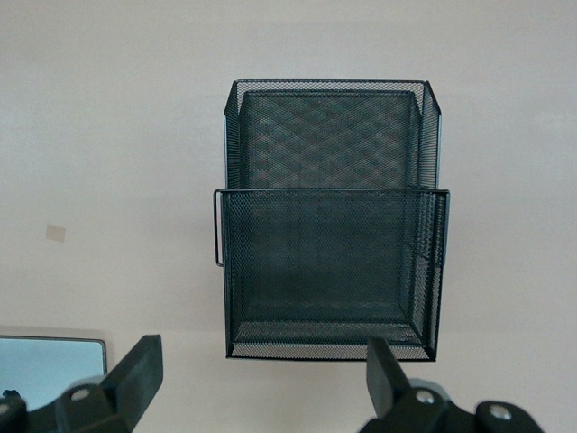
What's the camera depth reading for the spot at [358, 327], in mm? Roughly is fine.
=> 473 mm
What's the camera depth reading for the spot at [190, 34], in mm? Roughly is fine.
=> 500 mm
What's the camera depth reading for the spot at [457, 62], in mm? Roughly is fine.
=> 498 mm
